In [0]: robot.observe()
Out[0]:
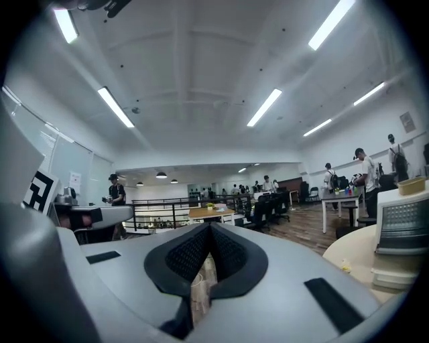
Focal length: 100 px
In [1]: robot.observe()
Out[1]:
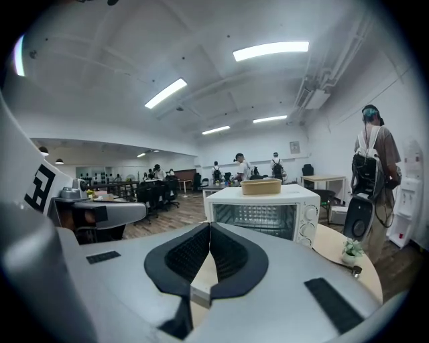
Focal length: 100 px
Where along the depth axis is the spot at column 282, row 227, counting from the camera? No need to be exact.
0.4 m
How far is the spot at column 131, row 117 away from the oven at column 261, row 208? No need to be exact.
3.9 m
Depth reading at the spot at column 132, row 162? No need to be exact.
4.5 m
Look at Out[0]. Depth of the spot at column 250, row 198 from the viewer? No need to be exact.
3.3 m
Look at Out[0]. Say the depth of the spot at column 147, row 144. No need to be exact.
3.0 m
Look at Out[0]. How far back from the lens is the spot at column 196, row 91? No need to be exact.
2.1 m
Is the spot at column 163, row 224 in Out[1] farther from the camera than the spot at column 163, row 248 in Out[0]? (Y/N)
Y
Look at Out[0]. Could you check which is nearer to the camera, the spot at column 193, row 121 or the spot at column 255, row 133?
the spot at column 193, row 121
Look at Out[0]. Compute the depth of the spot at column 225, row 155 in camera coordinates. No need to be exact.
3.3 m
